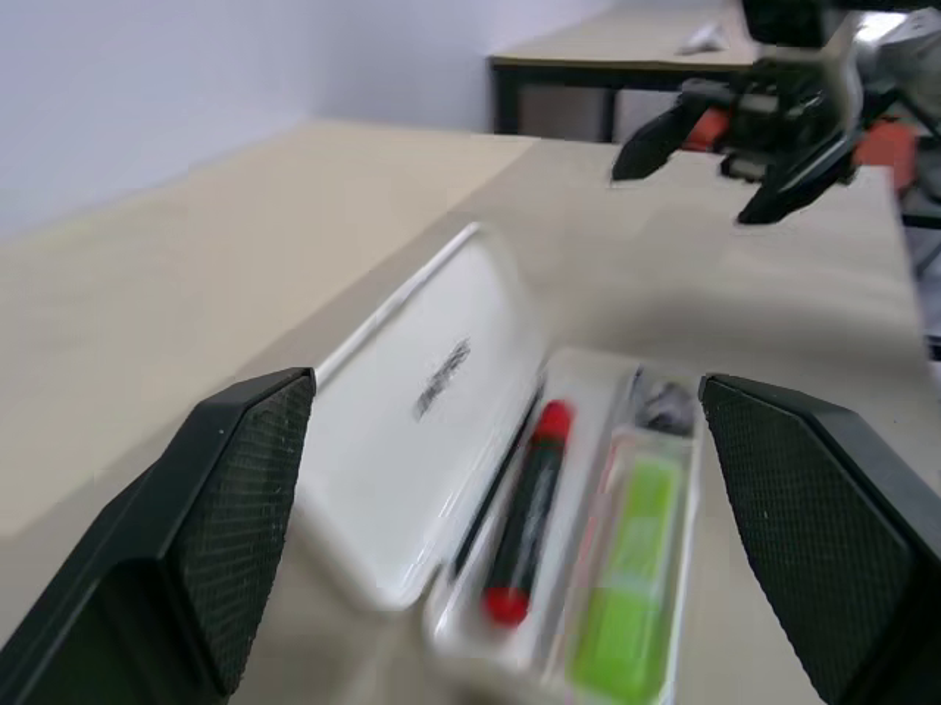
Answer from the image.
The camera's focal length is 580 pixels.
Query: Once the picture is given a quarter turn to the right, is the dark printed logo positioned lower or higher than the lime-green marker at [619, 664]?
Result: higher
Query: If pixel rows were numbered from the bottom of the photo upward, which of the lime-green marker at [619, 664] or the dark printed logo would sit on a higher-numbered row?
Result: the dark printed logo
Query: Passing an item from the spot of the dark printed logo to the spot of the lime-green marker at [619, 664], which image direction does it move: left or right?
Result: right
